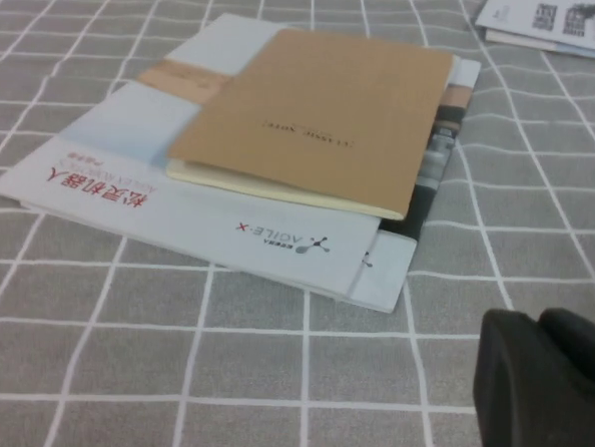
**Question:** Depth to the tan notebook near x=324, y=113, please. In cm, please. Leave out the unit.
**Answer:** 39.6

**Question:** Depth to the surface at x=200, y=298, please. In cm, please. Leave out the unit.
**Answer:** 29.2

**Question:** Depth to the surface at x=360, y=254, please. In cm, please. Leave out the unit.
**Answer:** 31.1

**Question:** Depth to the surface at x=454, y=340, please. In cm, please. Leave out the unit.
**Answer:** 27.6

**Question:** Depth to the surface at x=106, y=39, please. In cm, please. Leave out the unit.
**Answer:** 50.8

